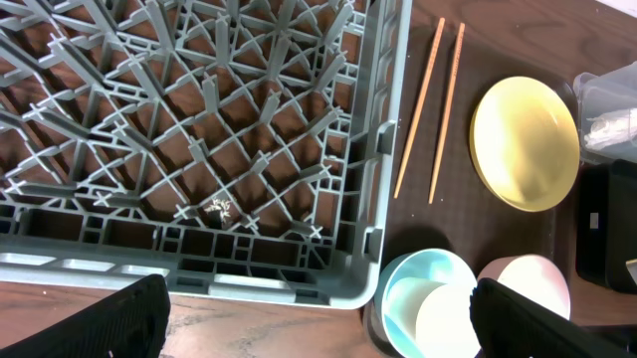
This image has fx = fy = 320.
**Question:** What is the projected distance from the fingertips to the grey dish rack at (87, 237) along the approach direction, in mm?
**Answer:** 165 mm.

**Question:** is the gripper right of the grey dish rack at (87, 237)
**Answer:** Yes.

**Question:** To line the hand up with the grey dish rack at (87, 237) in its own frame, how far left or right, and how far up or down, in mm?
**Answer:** Left 210 mm, down 102 mm.

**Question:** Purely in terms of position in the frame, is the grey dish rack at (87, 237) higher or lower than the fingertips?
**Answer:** Higher.

